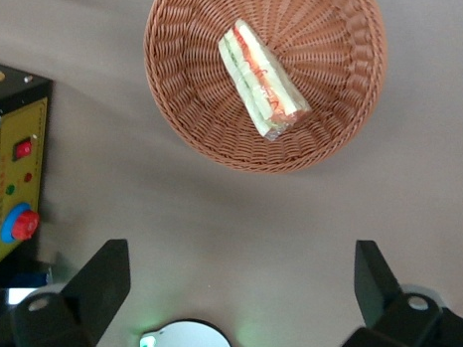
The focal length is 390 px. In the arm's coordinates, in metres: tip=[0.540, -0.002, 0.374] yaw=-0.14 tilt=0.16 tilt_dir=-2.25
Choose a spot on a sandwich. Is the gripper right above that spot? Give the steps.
Sandwich: at (262, 78)
Where the gripper would land: (281, 96)
Error right in the image ≈ -0.022 m
Error up in the image ≈ 0.016 m
Image right, in the arm's axes = (cos(yaw), sin(yaw)) = (cos(-0.14), sin(-0.14)) = (0.990, -0.140)
Image up, in the arm's axes = (-sin(yaw), cos(yaw)) = (0.140, 0.990)
Move = error right × image right + error up × image up = -0.022 × (0.990, -0.140) + 0.016 × (0.140, 0.990) = (-0.020, 0.019) m
Target = tip + move = (0.540, -0.002) + (-0.020, 0.019) = (0.520, 0.017) m
Length of the move = √((-0.020)² + 0.019²) = 0.028 m
Lined up (within 0.02 m)? 0.028 ≥ 0.02, so no
